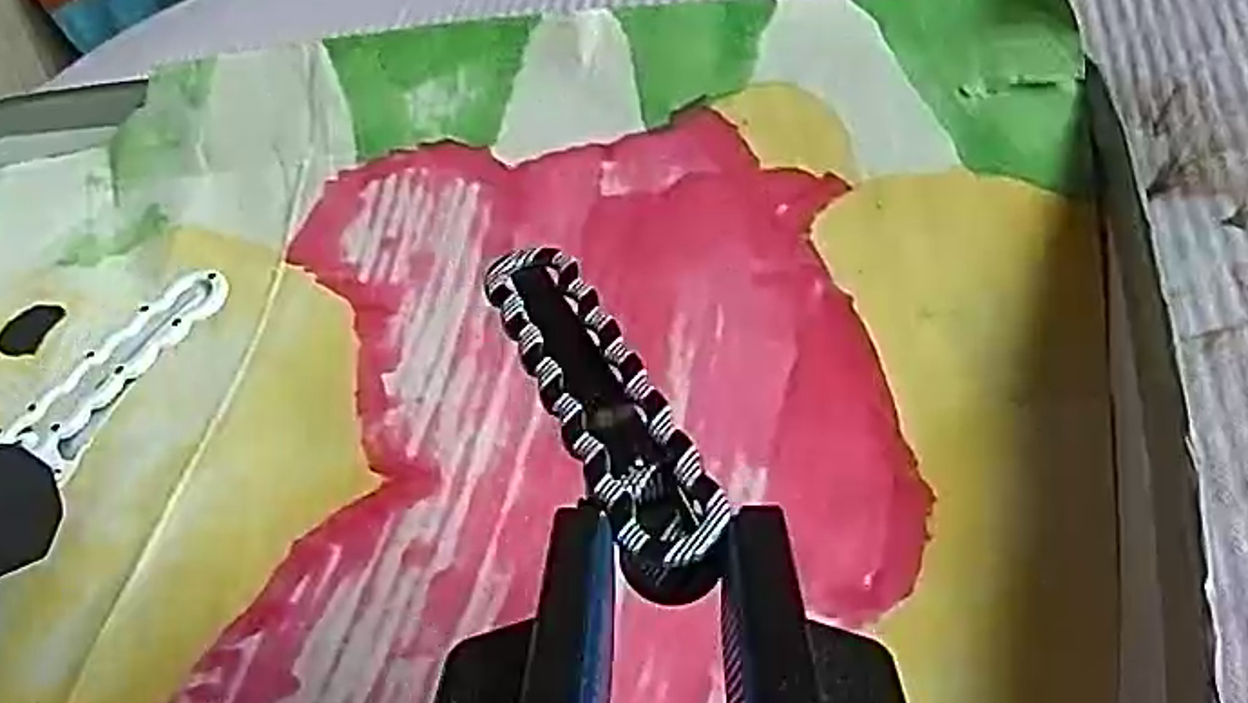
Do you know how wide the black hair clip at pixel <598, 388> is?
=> I'd estimate 1.3 cm.
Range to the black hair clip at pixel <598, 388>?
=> It's 13.6 cm away.
